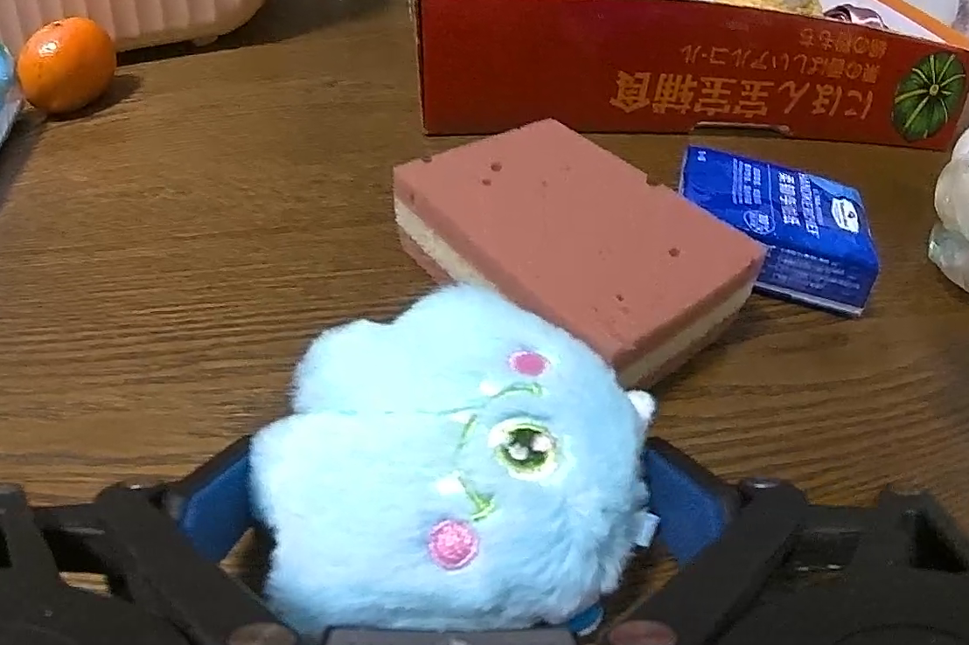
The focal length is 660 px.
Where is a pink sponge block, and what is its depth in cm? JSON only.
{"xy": [533, 213], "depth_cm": 19.1}
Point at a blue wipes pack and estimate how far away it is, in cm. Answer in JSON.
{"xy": [810, 221], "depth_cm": 20.1}
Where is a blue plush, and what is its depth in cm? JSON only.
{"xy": [450, 473], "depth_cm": 11.8}
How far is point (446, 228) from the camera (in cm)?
19.1
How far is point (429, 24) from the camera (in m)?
0.256
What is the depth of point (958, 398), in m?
0.173
